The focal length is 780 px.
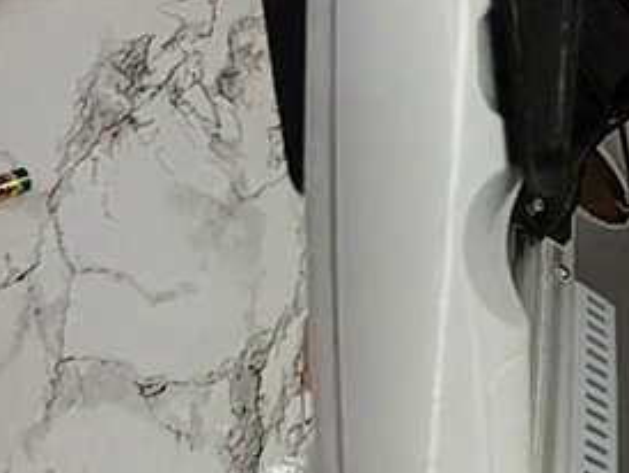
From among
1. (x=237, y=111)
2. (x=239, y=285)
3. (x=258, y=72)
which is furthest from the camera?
(x=258, y=72)

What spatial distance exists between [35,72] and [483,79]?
0.325 metres

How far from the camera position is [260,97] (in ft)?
1.417

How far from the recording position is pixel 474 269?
79 mm

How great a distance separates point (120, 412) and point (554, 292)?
0.938ft

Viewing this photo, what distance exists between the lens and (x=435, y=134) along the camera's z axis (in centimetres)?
7.8

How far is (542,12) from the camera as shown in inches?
3.16

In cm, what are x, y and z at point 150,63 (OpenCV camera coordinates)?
(-8.9, -9.1, 40.3)

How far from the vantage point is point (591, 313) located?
18.58 inches

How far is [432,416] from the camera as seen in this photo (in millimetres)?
76

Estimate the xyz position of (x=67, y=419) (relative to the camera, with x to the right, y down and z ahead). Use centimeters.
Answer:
(-9.4, 6.8, 27.9)

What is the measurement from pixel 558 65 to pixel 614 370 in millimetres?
416

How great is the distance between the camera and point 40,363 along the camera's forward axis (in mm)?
286

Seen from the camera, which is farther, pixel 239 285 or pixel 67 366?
pixel 239 285

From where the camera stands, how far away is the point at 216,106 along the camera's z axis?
41.0 cm

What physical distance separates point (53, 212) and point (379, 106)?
0.275 metres

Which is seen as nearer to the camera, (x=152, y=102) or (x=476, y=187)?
(x=476, y=187)

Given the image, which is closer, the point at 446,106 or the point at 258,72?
the point at 446,106

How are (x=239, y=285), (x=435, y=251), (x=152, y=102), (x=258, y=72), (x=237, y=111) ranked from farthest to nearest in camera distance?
(x=258, y=72) → (x=237, y=111) → (x=152, y=102) → (x=239, y=285) → (x=435, y=251)

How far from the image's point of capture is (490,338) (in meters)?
0.079

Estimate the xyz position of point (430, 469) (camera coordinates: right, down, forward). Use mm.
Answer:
(11, 24, 76)

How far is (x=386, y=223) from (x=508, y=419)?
0.98 inches
